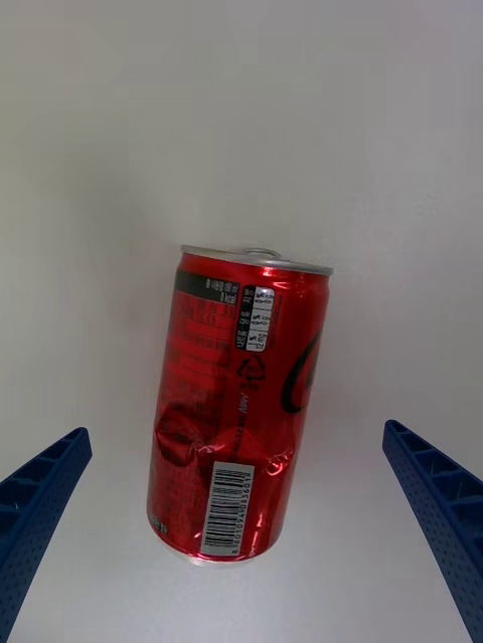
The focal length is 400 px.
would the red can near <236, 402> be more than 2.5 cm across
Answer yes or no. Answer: Yes.
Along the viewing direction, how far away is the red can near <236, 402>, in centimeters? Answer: It's 12.0 cm away.
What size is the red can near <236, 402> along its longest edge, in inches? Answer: I make the red can near <236, 402> about 4.5 in.
